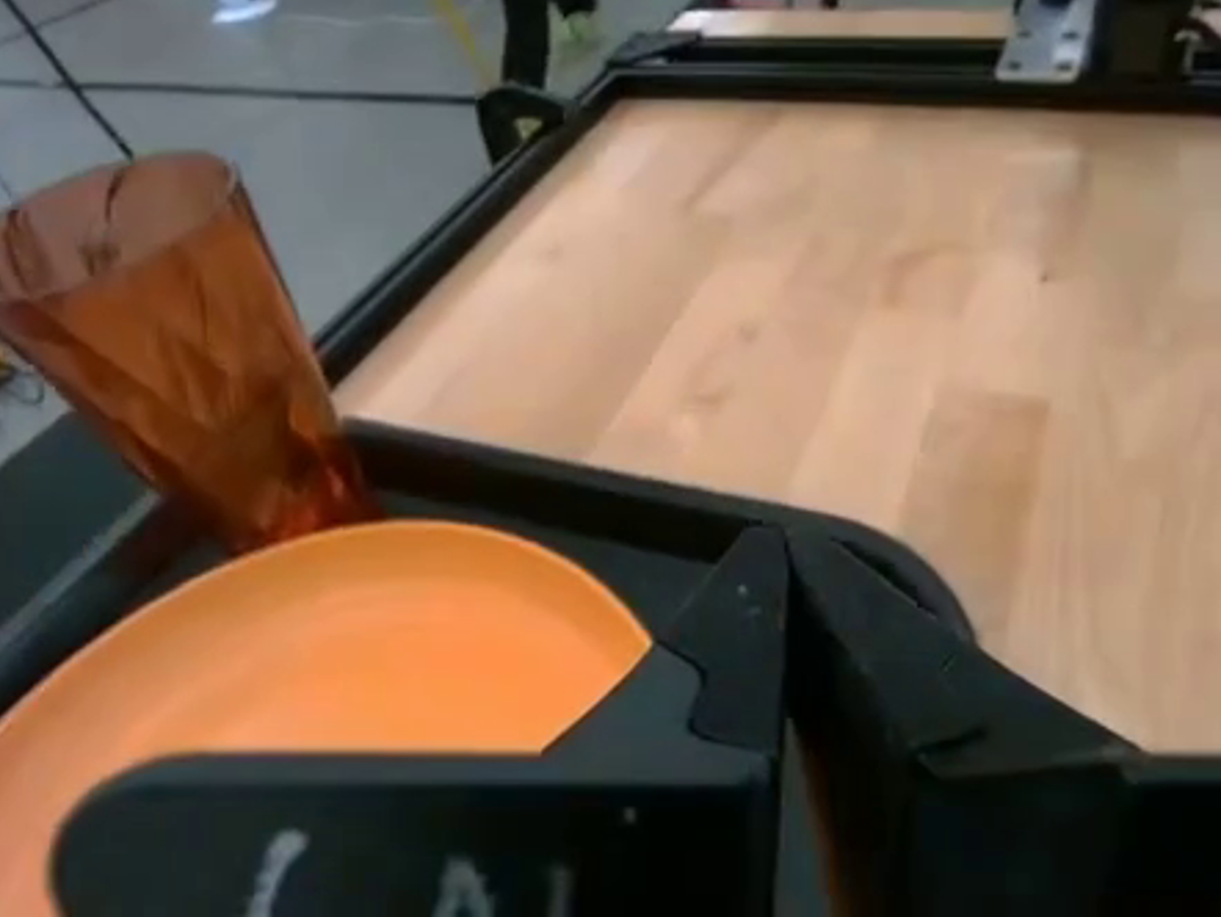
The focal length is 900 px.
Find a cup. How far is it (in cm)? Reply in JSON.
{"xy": [117, 272], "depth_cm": 27.2}
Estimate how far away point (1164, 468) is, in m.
0.37
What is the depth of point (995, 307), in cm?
46.0
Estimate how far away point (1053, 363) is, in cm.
42.3
